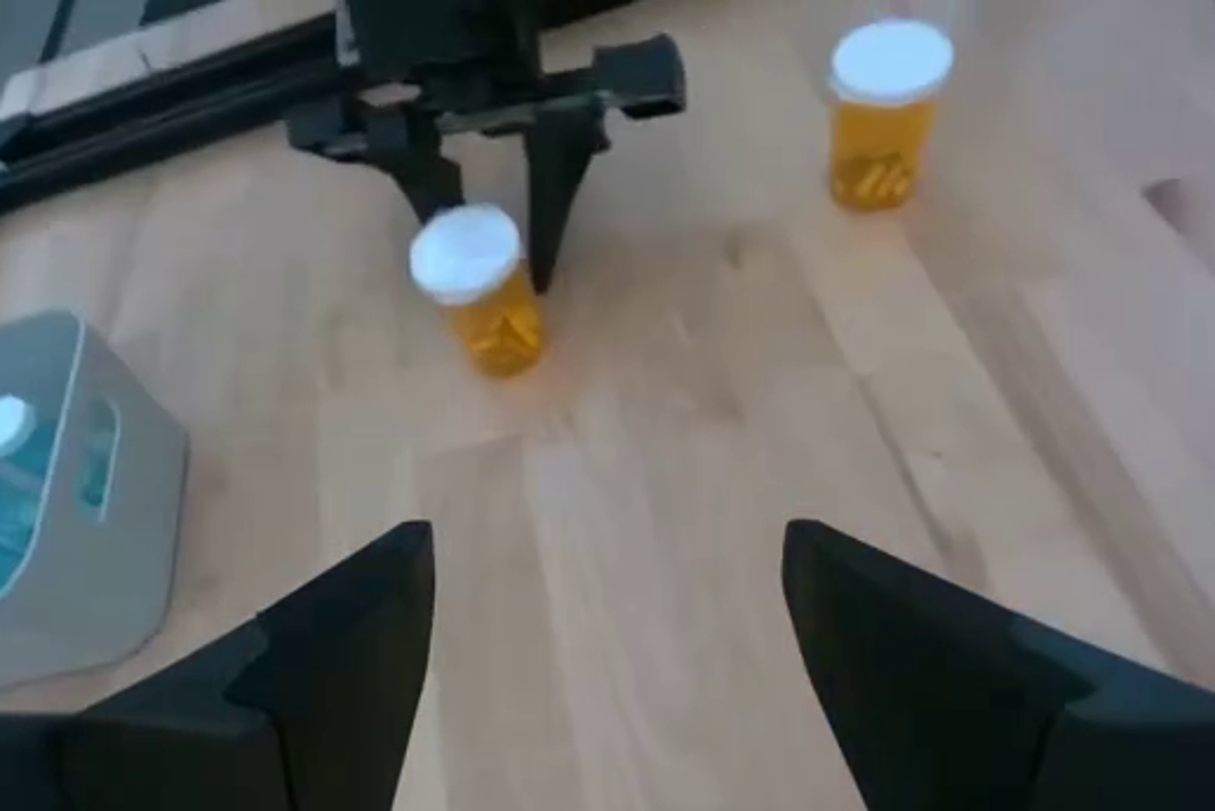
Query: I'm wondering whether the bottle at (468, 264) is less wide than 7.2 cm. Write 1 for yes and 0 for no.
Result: 1
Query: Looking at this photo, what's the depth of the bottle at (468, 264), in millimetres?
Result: 300 mm
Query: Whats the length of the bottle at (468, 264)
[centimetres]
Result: 7.5 cm
